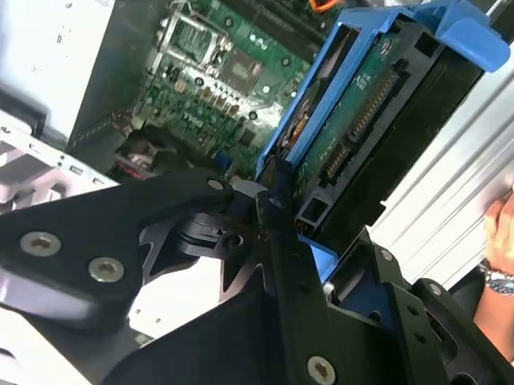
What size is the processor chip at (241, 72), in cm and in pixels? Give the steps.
Physical size ≈ 4.1 cm
Endpoints: (225, 62), (256, 81)
Size in pixels = √((256 - 225)² + (81 - 62)²) = 36 px
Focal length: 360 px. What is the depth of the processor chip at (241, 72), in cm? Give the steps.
Distance = focal length · physical size / size in pixels = 360 · 4.1 / 36 = 41.0 cm
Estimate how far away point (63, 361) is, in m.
0.062
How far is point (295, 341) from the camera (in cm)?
6.8
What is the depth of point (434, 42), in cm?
10.3
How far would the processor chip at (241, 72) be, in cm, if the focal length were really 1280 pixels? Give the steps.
Distance = focal length · physical size / size in pixels = 1280 · 4.1 / 36 = 145.8 cm
